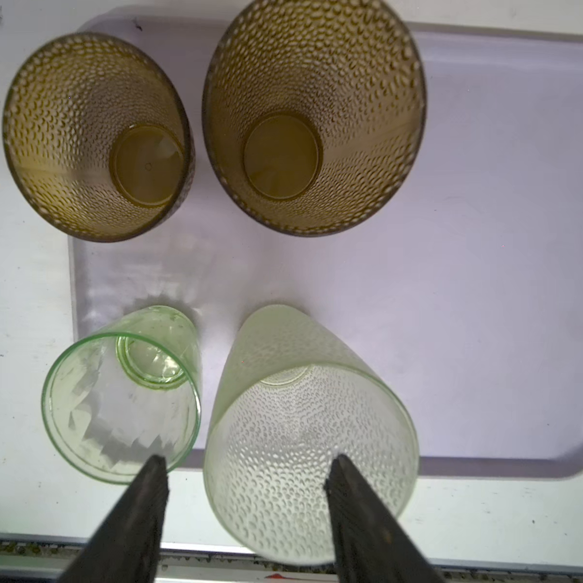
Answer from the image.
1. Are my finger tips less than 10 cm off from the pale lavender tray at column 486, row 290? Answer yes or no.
no
